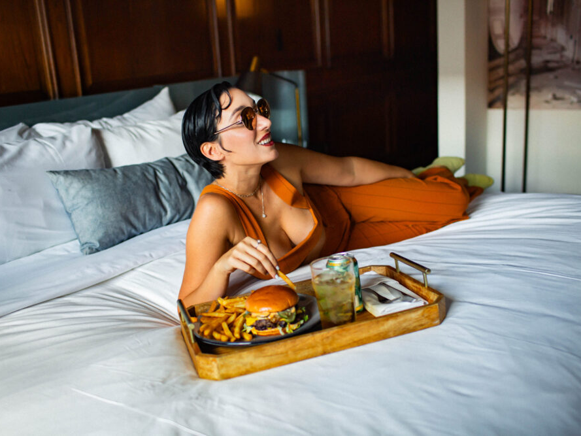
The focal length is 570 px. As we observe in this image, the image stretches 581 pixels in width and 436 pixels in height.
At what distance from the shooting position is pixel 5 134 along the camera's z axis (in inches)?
88.4

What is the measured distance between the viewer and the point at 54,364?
1.19m

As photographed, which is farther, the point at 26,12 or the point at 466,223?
the point at 26,12

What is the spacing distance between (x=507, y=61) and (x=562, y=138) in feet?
2.35

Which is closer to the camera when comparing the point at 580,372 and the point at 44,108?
the point at 580,372

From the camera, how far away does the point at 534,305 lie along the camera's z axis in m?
1.24

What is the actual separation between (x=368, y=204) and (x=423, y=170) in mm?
449

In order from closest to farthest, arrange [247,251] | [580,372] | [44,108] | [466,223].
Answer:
[580,372] < [247,251] < [466,223] < [44,108]

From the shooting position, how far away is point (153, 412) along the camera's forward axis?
0.96m

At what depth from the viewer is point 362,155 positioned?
15.6 ft

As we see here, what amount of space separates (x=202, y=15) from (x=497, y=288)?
2.73 meters

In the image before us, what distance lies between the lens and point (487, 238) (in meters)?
1.78

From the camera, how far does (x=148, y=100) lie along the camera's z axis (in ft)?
9.53

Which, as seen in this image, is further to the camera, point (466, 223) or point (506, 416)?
point (466, 223)

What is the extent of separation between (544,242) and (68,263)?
1.47m

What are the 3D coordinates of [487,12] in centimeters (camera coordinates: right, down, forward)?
(133, -140, 390)

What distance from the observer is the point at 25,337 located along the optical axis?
138 centimetres

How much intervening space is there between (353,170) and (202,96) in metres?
0.75

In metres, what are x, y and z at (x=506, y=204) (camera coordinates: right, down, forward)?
(0.80, -0.05, 2.14)

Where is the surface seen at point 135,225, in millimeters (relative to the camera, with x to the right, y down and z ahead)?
(-573, 29, 2118)

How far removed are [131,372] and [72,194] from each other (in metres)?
1.15

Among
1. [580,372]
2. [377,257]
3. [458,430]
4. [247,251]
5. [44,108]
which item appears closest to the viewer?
[458,430]

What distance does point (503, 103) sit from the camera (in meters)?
3.94
